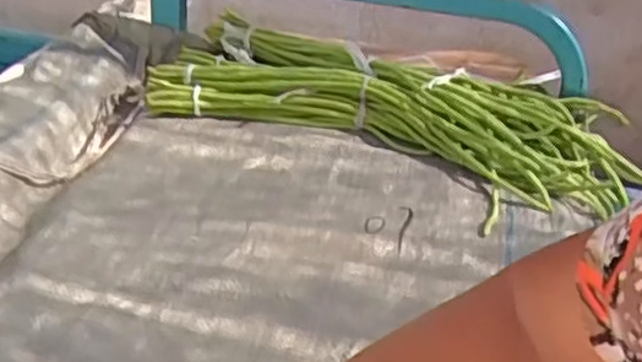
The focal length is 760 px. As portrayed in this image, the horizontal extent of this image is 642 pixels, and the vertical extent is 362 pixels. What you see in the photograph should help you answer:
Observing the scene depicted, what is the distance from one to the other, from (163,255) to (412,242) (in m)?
0.211

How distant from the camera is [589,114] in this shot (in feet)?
2.830

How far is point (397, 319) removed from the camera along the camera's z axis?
22.26 inches

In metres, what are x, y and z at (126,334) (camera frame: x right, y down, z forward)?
(-0.138, 0.109, 0.536)

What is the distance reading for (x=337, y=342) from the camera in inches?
21.15

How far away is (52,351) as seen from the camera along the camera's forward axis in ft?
1.684

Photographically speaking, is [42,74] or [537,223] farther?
[42,74]

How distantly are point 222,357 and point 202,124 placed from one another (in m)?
0.346

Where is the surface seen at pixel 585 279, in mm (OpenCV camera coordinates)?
(114, 42, 329)

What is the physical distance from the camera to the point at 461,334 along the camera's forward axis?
35.7cm

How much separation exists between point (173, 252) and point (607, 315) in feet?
1.280

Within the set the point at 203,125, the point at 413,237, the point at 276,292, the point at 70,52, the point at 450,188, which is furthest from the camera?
the point at 70,52

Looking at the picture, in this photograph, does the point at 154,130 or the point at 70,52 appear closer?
the point at 154,130

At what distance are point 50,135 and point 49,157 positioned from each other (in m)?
0.025

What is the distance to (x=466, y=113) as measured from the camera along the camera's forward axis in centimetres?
78.0

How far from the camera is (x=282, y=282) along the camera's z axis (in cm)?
59.2

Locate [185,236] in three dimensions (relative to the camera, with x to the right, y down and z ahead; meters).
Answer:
(-0.116, 0.047, 0.645)

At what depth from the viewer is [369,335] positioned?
54.8 centimetres

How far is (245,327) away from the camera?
1.807 feet

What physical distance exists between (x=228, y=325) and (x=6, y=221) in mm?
257

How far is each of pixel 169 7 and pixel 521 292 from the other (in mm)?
740

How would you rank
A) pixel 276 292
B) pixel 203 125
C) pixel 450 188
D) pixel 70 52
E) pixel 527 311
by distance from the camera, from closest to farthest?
pixel 527 311, pixel 276 292, pixel 450 188, pixel 203 125, pixel 70 52

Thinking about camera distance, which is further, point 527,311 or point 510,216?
point 510,216
